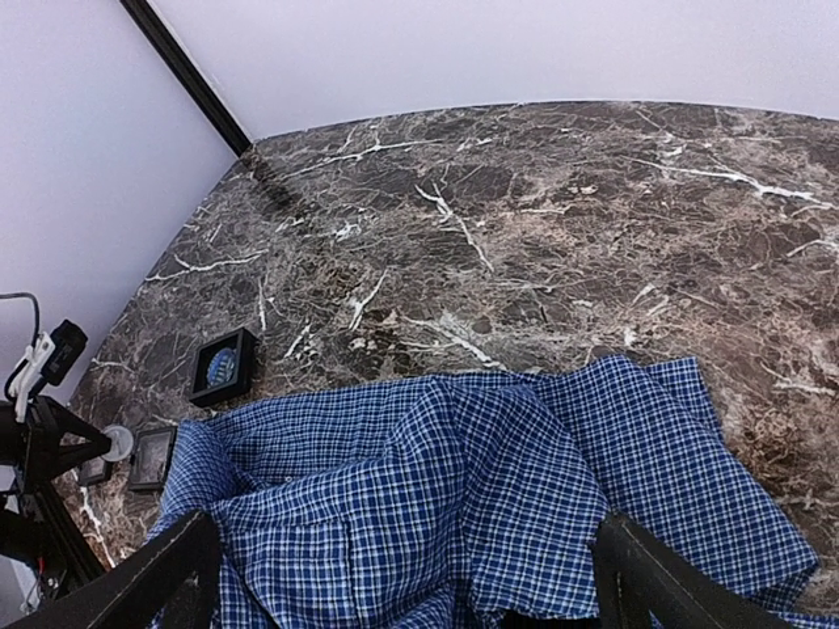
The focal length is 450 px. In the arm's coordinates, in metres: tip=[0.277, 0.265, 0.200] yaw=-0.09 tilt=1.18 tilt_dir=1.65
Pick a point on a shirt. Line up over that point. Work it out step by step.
Shirt: pixel (485, 511)
Going straight down, the gripper lands at: (508, 585)
Error right in the image ≈ -0.009 m
Error up in the image ≈ 0.040 m
Image right, in the arm's axes = (cos(yaw), sin(yaw)) = (cos(-0.09), sin(-0.09)) = (0.996, -0.090)
Image up, in the arm's axes = (-sin(yaw), cos(yaw)) = (0.090, 0.996)
Move = error right × image right + error up × image up = -0.009 × (0.996, -0.090) + 0.040 × (0.090, 0.996) = (-0.005, 0.041) m
New position = tip + move = (0.277, 0.265) + (-0.005, 0.041) = (0.272, 0.306) m
Length of the move = √((-0.005)² + 0.041²) = 0.041 m
Lined up to begin with (within 0.02 m)? 0.041 ≥ 0.02, so no
